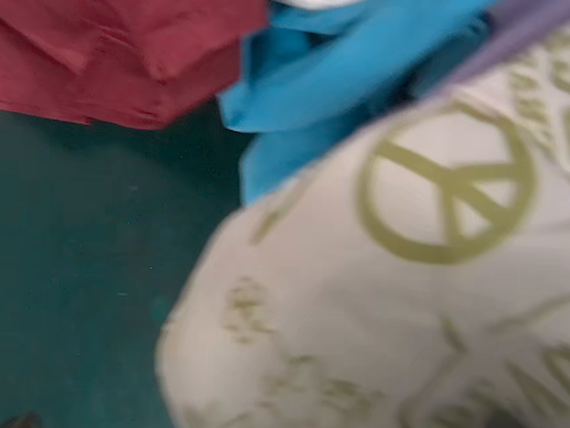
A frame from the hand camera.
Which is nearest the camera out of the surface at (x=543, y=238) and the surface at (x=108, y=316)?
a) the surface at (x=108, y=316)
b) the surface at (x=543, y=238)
b) the surface at (x=543, y=238)

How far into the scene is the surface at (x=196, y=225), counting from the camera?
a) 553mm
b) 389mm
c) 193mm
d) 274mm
d) 274mm

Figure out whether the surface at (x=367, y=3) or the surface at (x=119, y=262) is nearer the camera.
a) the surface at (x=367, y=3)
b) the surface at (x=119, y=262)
a) the surface at (x=367, y=3)

